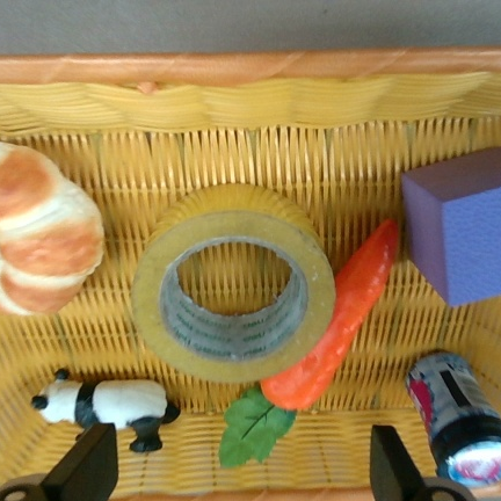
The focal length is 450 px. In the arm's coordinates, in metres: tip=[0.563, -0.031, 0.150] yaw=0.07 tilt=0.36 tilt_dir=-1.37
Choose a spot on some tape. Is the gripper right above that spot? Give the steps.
Tape: at (207, 345)
Going straight down, the gripper lands at: (244, 281)
Offset right in the image ≈ -0.023 m
Offset up in the image ≈ -0.023 m
Image right, in the arm's axes = (cos(yaw), sin(yaw)) = (cos(0.07), sin(0.07)) = (0.998, 0.070)
Image up, in the arm's axes = (-sin(yaw), cos(yaw)) = (-0.070, 0.998)
Move = offset right × image right + offset up × image up = -0.023 × (0.998, 0.070) + (-0.023) × (-0.070, 0.998) = (-0.021, -0.025) m
New position = tip + move = (0.563, -0.031) + (-0.021, -0.025) = (0.542, -0.056) m
Distance to move = √((-0.021)² + (-0.025)²) = 0.033 m
Lined up (within 0.02 m)? 0.033 ≥ 0.02, so no
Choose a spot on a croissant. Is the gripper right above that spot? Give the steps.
Croissant: at (44, 223)
Going straight down, the gripper lands at: (244, 281)
Offset right in the image ≈ -0.096 m
Offset up in the image ≈ 0.060 m
Image right, in the arm's axes = (cos(yaw), sin(yaw)) = (cos(0.07), sin(0.07)) = (0.998, 0.070)
Image up, in the arm's axes = (-sin(yaw), cos(yaw)) = (-0.070, 0.998)
Move = offset right × image right + offset up × image up = -0.096 × (0.998, 0.070) + 0.060 × (-0.070, 0.998) = (-0.100, 0.053) m
New position = tip + move = (0.563, -0.031) + (-0.100, 0.053) = (0.463, 0.022) m
Distance to move = √((-0.100)² + 0.053²) = 0.113 m
Lined up (within 0.02 m)? 0.113 ≥ 0.02, so no
